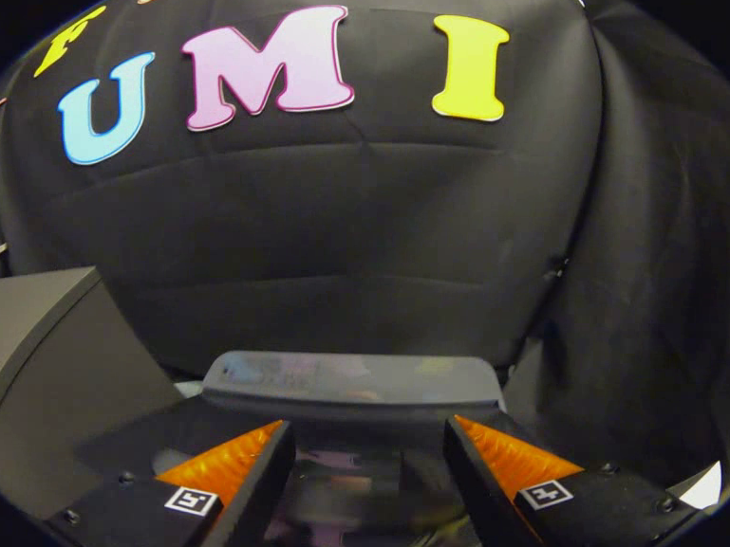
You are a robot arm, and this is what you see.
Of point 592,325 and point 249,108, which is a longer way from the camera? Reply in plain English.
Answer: Point 592,325 is the more distant one.
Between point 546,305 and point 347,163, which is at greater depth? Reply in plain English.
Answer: Point 546,305 is further away.
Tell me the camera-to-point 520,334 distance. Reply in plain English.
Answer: The depth is 0.939 m.
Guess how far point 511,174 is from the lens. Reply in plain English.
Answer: 0.642 m or so.
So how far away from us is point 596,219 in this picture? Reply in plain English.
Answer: Close to 0.616 m.
